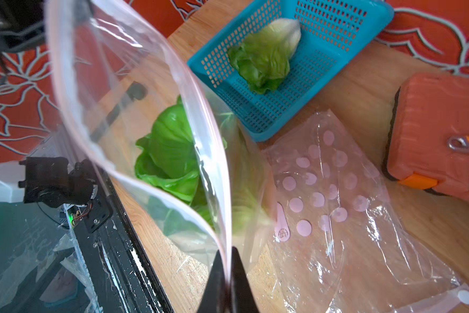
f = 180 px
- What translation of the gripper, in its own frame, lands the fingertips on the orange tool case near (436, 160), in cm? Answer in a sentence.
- Shift 32.1 cm right, 4.2 cm down and 18.4 cm forward.
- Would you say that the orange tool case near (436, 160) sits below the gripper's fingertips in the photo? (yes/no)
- No.
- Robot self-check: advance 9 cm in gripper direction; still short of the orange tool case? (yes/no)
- Yes.
